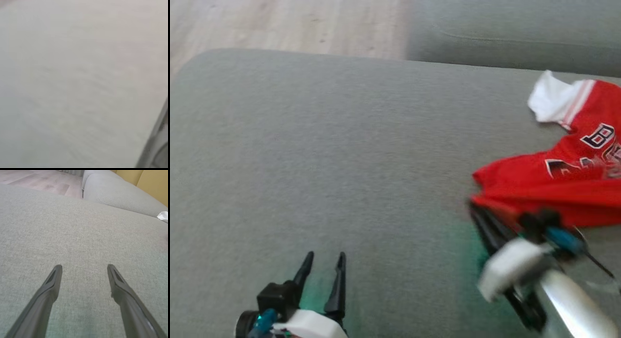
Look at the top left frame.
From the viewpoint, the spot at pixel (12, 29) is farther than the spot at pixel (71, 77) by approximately 158mm.
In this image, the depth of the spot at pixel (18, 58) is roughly 348mm.
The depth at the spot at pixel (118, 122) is 201mm.
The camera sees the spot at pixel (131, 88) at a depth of 219mm.
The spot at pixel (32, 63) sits 326mm from the camera.
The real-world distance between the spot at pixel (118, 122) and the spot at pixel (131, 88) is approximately 33mm.
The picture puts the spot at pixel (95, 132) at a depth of 207mm.
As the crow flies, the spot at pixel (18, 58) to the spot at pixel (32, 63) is 29mm.
